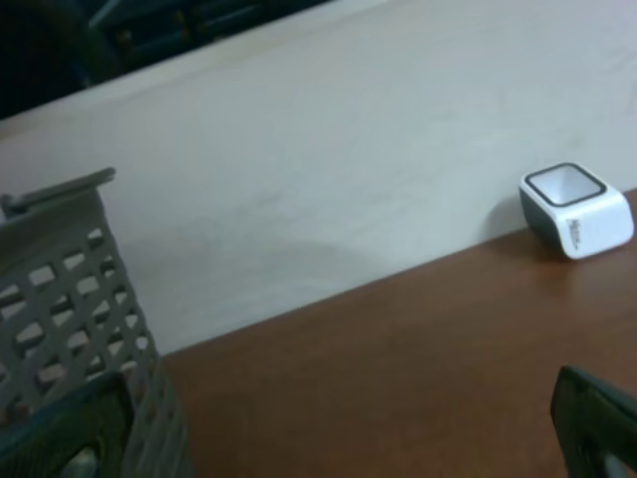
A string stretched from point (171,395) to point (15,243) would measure 21.5 centimeters.
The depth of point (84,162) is 59.8 centimeters.
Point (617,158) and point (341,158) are 42.1 centimeters apart.
